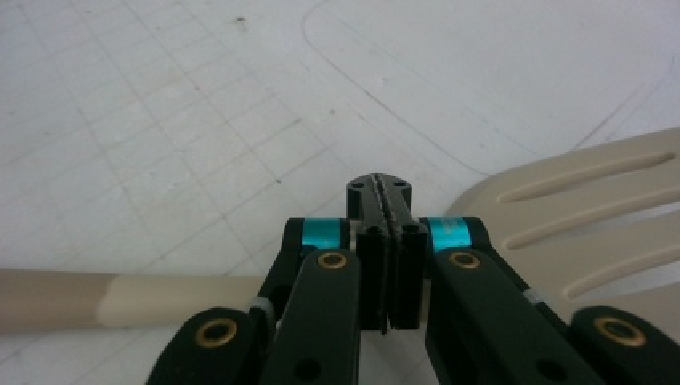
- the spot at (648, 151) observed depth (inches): 4.8
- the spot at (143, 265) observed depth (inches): 4.6
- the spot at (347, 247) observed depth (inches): 2.9
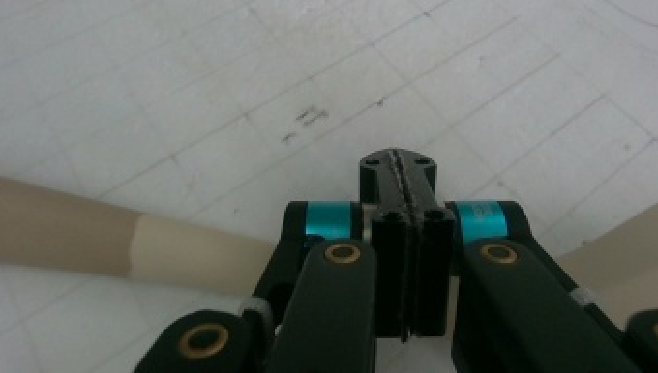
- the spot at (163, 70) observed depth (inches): 5.2
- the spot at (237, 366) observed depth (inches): 2.0
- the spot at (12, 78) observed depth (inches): 5.2
